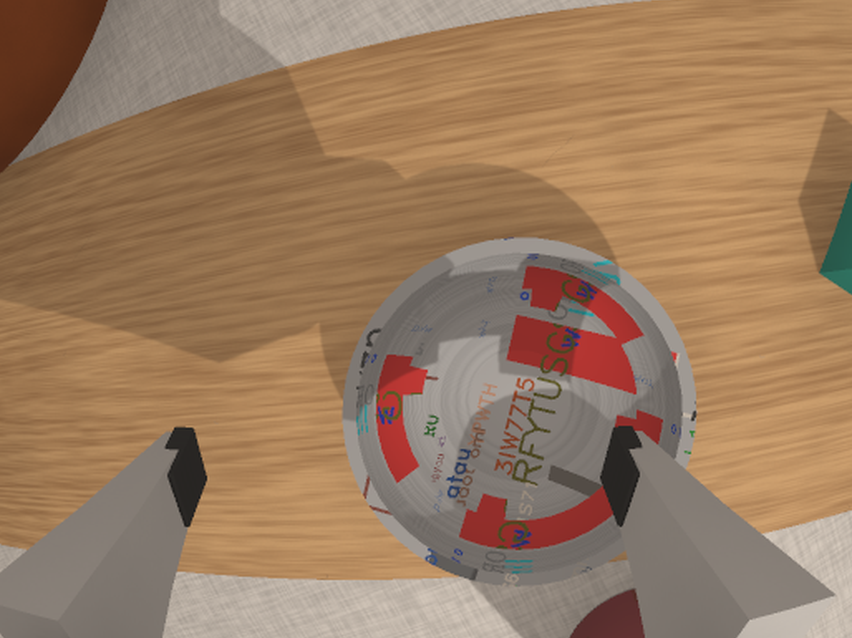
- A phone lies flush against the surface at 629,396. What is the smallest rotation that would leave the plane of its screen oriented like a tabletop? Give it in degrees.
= 46
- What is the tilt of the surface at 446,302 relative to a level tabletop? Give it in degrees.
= 55
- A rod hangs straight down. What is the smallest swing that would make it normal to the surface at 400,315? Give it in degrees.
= 75
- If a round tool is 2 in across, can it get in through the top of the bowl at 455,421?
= Yes.
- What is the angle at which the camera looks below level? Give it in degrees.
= 80
